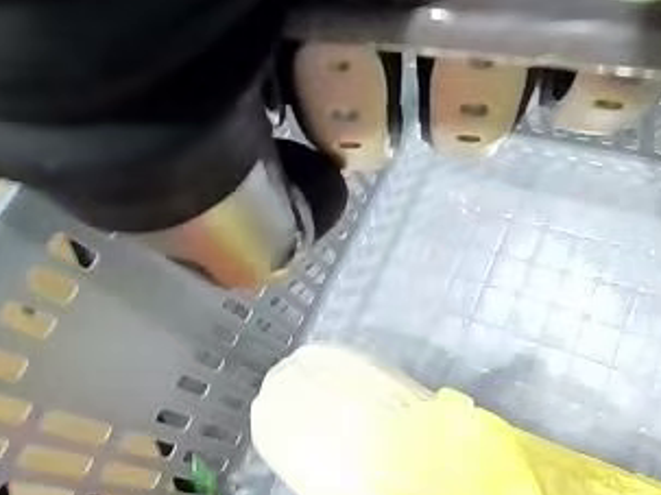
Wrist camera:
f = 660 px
Along the viewing direction, how far away is the grey perforated plastic basket seen at [25, 376]? Tell me briefly.

Depth: 261 millimetres.

Along the viewing direction, how far away is the spot at pixel [110, 389]? Tell me briefly.

Depth: 289 millimetres.

Along the viewing direction, how far away is the spot at pixel [539, 415]? Tell me briefly.

Depth: 333 millimetres.

Along the viewing direction, how far away is the spot at pixel [411, 245]? Tell me briefly.

Depth: 387 millimetres.

Along the viewing direction, how far away is the spot at pixel [68, 134]? Tell me briefly.

Depth: 69 millimetres.

Along the viewing direction, how far away is the spot at pixel [535, 288]? Tell me briefly.

Depth: 353 millimetres.

